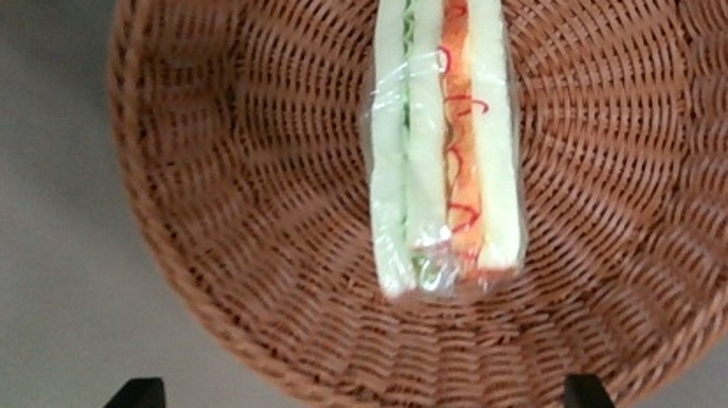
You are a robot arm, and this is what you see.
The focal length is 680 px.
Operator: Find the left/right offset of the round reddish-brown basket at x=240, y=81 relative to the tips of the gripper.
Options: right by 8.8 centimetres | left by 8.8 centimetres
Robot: left by 8.8 centimetres
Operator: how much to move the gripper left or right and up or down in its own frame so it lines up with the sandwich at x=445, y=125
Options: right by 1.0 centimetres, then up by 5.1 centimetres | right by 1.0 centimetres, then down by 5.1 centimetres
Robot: right by 1.0 centimetres, then up by 5.1 centimetres
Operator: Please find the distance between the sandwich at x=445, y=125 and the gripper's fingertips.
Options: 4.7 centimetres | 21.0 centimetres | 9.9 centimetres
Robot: 9.9 centimetres
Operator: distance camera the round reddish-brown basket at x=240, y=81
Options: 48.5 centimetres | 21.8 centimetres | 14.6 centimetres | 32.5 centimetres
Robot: 32.5 centimetres
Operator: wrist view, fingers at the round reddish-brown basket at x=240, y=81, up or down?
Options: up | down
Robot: up
